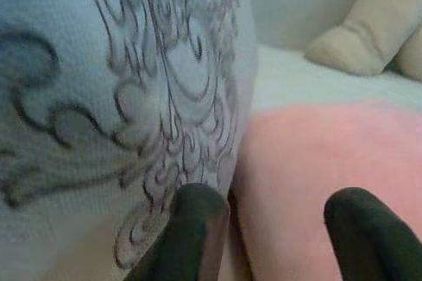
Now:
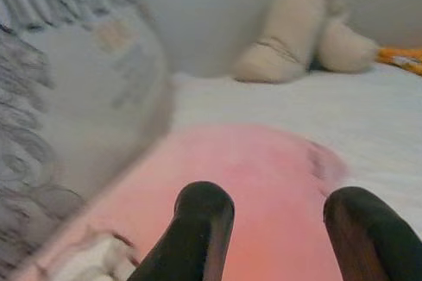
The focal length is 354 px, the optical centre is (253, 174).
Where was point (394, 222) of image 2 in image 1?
on the gripper
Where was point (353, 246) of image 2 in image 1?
on the gripper
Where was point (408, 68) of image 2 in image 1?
out of view
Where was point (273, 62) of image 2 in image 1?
[357, 51]
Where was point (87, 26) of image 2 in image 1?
out of view
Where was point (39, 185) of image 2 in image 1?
[223, 163]
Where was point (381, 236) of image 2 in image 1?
on the gripper
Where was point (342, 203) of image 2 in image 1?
on the gripper
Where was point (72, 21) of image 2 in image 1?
out of view
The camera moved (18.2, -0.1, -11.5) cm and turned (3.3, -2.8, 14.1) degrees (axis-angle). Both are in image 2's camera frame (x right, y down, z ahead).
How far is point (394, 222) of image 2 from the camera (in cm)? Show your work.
Match in image 1: it moves with the camera, so can't triangulate
Depth ≈ 7.8 cm
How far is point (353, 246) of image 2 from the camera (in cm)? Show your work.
Match in image 1: it moves with the camera, so can't triangulate
Depth ≈ 8.8 cm
